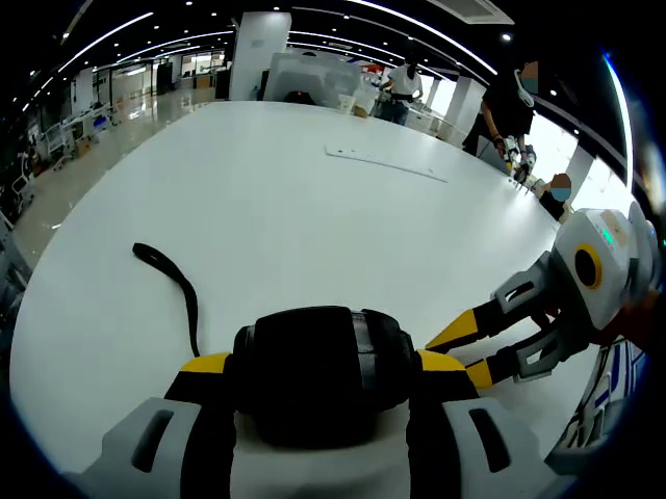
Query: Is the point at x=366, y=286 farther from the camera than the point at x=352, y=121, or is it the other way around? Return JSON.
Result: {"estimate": "point at x=352, y=121"}
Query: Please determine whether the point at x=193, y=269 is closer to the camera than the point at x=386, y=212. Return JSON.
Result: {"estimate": true}
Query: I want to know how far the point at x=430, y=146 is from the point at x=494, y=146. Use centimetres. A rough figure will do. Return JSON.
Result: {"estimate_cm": 71}
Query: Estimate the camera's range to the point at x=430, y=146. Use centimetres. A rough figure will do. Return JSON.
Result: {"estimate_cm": 73}
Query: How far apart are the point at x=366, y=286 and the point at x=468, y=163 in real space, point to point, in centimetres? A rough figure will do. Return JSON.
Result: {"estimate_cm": 90}
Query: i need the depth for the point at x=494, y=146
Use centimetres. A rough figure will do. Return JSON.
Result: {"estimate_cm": 96}
